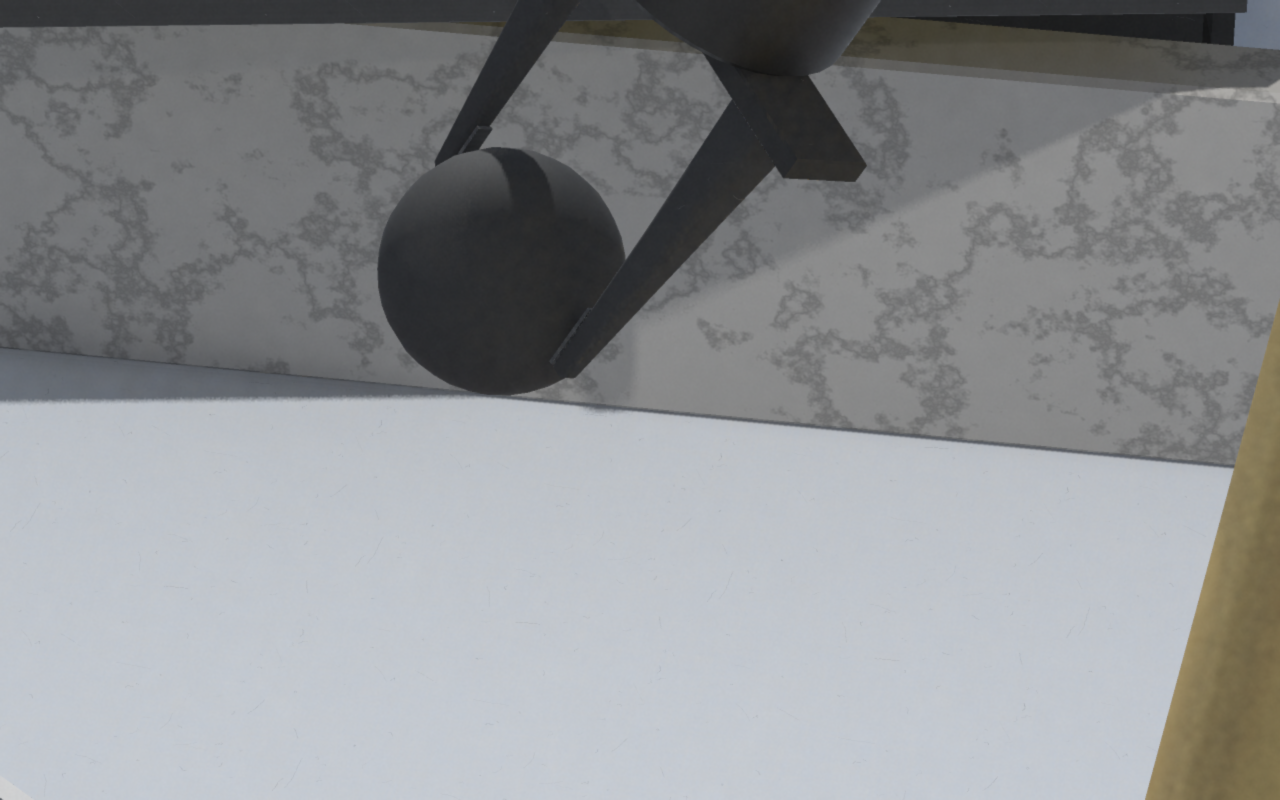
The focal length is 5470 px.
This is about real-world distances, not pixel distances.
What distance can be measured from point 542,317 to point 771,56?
0.091m

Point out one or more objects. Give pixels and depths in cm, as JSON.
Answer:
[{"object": "ball", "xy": [495, 267], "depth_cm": 122.2}]

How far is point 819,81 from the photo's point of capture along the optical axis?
9.854 ft

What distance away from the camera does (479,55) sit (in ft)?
9.953

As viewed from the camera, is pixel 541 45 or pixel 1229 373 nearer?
pixel 541 45

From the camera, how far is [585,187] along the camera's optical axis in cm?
124.1

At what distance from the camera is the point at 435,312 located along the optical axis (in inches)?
48.32

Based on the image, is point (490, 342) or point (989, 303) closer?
point (490, 342)

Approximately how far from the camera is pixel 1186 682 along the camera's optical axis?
1075 mm

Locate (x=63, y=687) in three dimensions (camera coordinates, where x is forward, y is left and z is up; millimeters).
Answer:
(2954, 311, -155)

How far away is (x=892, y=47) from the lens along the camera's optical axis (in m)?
3.003

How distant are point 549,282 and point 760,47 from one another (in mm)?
86

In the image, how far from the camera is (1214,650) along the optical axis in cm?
105.6

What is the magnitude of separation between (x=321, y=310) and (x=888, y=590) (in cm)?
38.3

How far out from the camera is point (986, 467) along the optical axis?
3108mm

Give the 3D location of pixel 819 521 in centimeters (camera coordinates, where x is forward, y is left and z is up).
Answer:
(306.8, -10.1, -6.8)

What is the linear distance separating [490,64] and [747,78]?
93 mm

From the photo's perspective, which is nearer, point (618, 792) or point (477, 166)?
point (477, 166)
